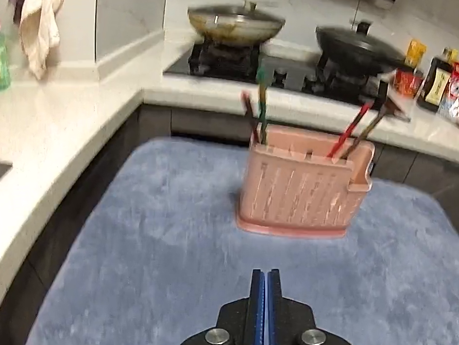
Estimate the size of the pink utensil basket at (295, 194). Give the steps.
True size ~ 16.3 cm
Edges: (298, 236), (315, 132)
Size in the image = sqrt((315 - 298)**2 + (236 - 132)**2) = 105 px
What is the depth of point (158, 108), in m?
0.72
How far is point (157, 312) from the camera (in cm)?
32.0
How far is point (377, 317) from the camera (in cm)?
37.5
